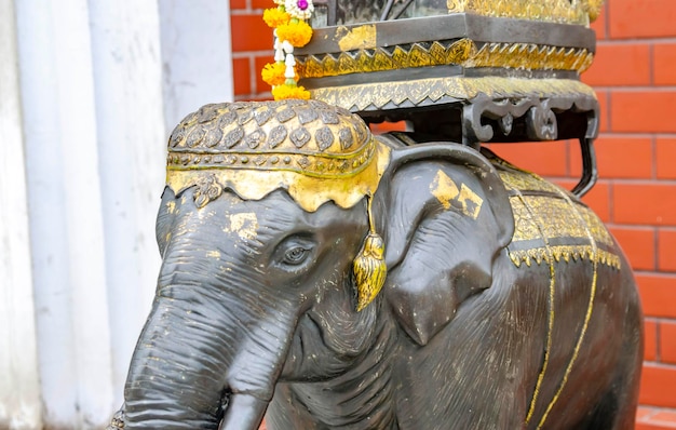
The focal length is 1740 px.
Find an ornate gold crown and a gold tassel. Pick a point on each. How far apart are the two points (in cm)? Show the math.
Ornate gold crown: at (276, 153), depth ~ 224.0 cm
Gold tassel: at (369, 266), depth ~ 228.9 cm
Gap in the image plane ~ 19.0 cm
Depth gap = 228.9 - 224.0 = 4.9 cm
Total distance = sqrt(gap in the image plane**2 + depth gap**2) = sqrt(19.0**2 + 4.9**2) = 19.6 cm
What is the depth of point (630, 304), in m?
2.757
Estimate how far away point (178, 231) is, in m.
2.230
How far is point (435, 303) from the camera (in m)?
2.360
